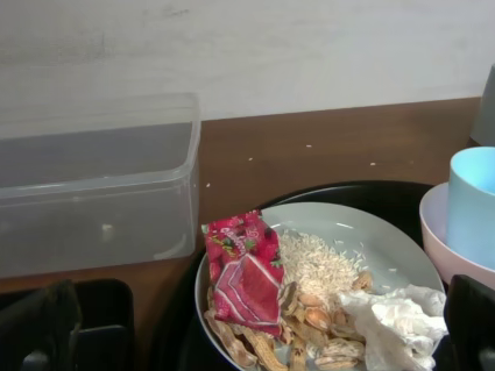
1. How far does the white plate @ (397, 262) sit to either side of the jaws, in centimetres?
11.3 to the right
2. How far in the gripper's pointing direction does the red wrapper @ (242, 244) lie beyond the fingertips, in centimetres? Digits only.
16.1
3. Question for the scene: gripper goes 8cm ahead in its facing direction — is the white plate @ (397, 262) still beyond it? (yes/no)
yes
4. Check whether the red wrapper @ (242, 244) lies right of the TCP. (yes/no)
no
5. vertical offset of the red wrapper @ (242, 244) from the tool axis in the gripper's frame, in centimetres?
11.1 down
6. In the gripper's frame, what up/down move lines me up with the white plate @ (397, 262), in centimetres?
14.5 down
